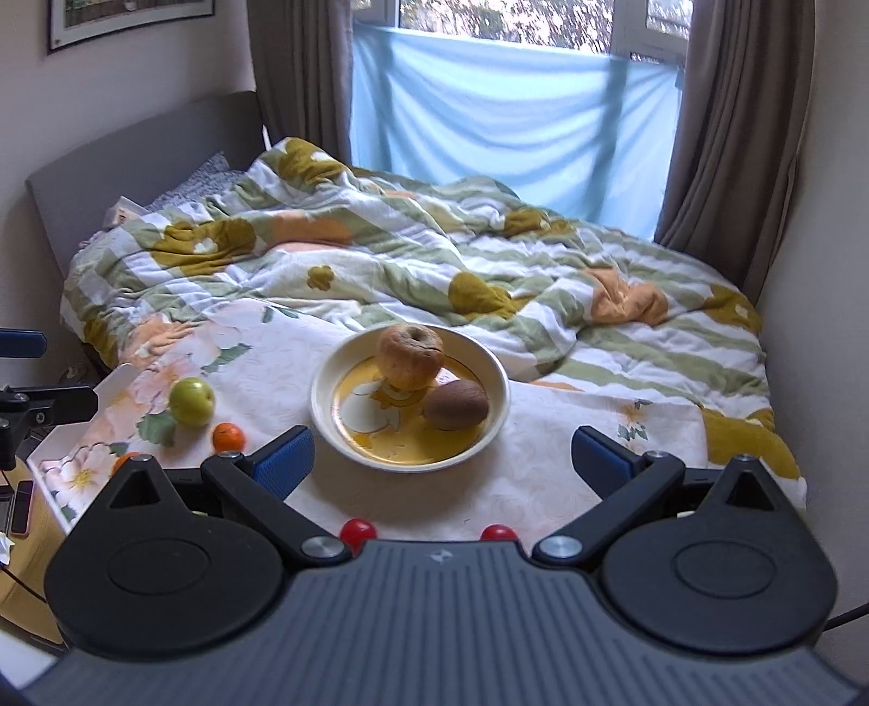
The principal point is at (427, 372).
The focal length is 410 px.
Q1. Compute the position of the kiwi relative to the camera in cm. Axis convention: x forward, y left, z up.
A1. [36.2, -1.4, -6.4]

